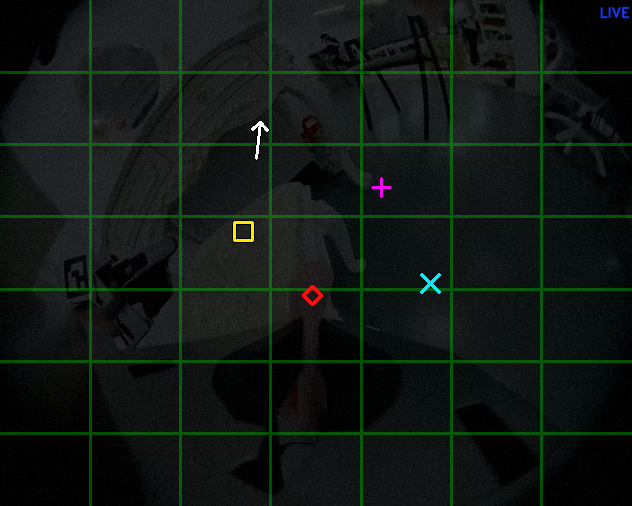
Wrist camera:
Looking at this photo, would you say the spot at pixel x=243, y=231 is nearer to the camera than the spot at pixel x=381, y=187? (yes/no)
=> yes
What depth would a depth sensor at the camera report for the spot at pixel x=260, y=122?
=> 0.623 m
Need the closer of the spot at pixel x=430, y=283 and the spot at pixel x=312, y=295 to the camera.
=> the spot at pixel x=312, y=295
